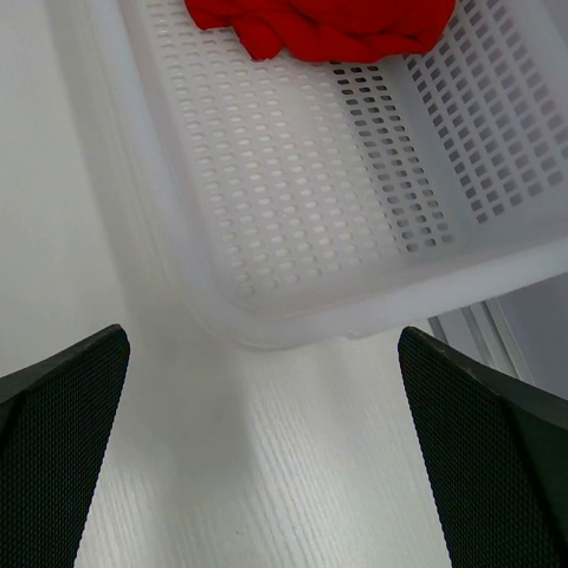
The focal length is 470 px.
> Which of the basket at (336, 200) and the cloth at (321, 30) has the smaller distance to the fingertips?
The basket.
